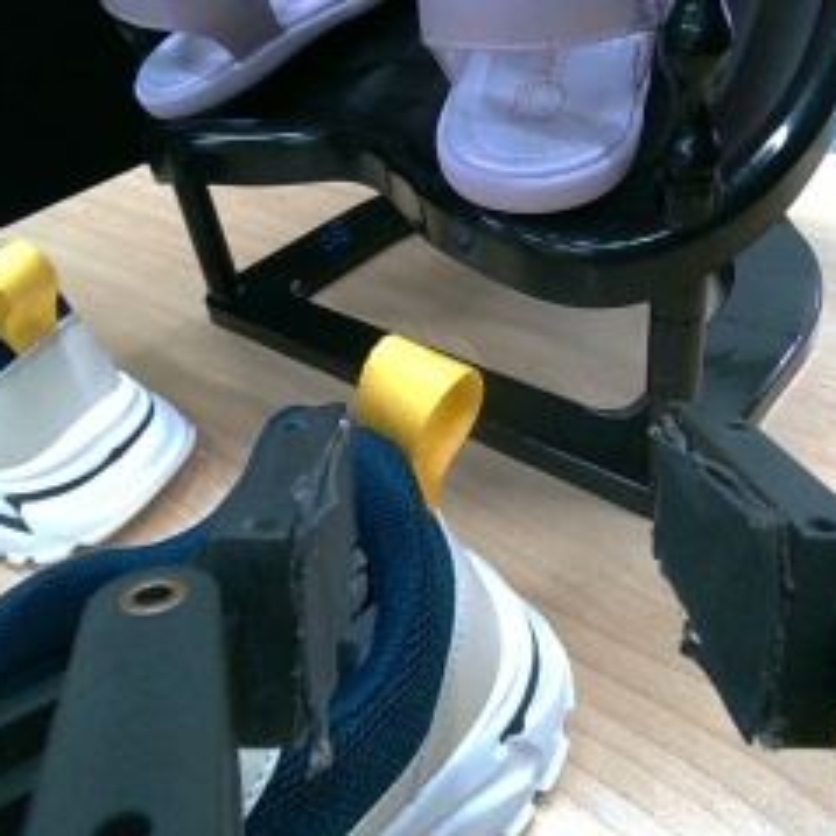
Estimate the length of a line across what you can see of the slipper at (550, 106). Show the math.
Physical size ≈ 5.2 cm
Endpoints: (445, 106), (641, 106)
Apparent size = 641 − 445 = 196 px
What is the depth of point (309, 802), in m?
0.130
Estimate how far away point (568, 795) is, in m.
0.193
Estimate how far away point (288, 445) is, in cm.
8.9
